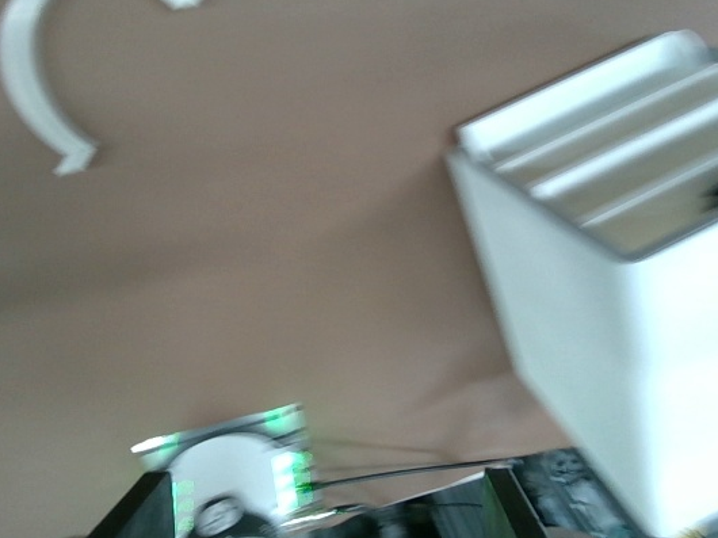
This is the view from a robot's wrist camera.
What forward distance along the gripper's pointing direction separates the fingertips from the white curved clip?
The white curved clip: 26.7 cm.

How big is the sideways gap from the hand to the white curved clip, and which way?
I'd say 26.4 cm left.

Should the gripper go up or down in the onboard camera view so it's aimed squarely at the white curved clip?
The answer is up.

